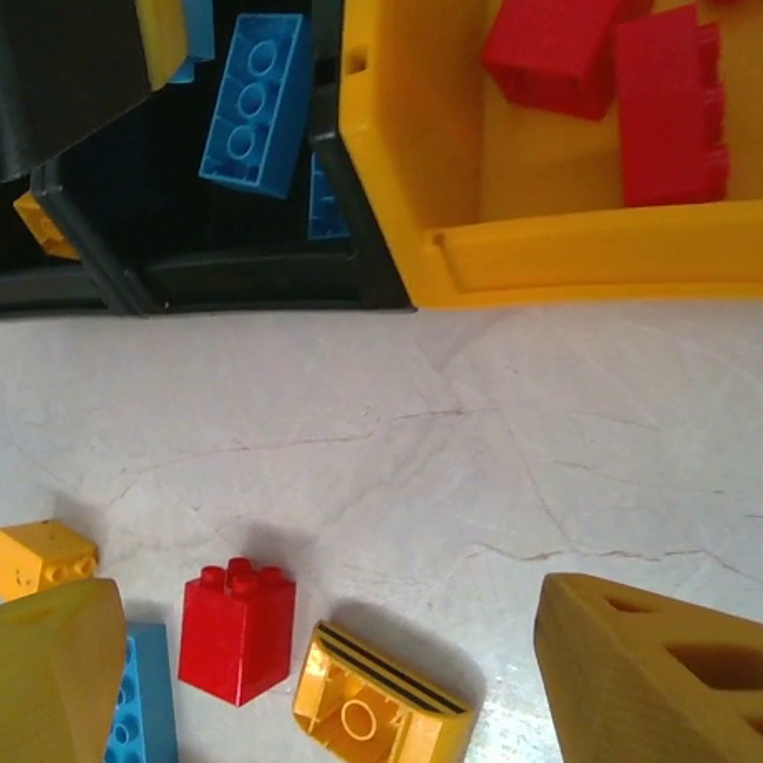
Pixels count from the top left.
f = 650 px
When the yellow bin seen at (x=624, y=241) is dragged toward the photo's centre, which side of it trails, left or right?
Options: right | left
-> right
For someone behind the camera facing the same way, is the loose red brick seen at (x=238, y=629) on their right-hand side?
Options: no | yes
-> no
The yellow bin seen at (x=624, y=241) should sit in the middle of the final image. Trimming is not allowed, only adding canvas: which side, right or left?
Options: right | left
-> right
